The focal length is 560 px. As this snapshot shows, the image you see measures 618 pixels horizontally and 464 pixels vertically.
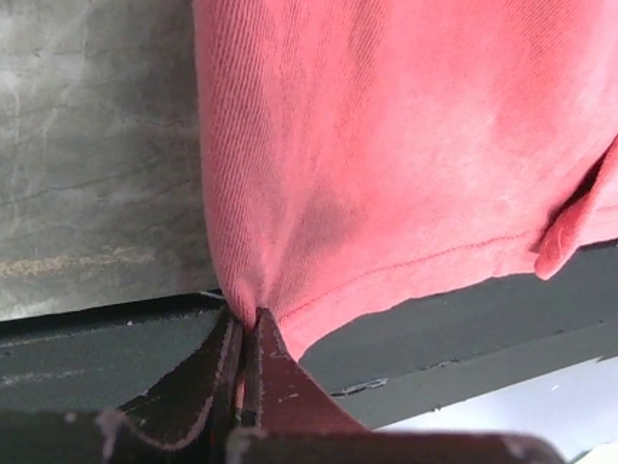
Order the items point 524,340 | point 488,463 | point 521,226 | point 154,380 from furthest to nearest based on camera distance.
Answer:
point 524,340
point 521,226
point 154,380
point 488,463

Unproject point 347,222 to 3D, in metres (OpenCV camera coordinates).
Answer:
(0.010, -0.003, 0.149)

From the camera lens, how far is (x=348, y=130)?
0.129 metres

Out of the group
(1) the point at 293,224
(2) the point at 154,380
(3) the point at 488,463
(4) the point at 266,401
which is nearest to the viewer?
(3) the point at 488,463

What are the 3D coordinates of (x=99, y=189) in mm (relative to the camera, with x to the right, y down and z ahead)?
(-44, -9, 114)

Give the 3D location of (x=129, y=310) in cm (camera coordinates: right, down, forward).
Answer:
(-4.8, 2.1, 14.6)

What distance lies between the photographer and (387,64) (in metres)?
0.121

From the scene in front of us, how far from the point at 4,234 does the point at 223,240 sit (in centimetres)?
4.6

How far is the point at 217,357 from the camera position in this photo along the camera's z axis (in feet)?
0.336

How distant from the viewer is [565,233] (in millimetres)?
193

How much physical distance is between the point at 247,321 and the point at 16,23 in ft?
0.250

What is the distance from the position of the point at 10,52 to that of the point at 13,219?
3.7 cm

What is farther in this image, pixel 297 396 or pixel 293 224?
pixel 293 224

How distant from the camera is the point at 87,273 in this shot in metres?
0.130

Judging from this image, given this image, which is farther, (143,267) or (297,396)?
(143,267)

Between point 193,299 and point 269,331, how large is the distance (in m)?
0.043

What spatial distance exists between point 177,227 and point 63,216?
0.027 metres

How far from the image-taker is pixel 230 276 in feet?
0.427

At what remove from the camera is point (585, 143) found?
167mm

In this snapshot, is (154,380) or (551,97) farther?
(154,380)

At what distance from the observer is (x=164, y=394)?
84 millimetres

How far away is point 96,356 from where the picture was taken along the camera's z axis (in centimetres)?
15.0

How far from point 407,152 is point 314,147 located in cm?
2.8
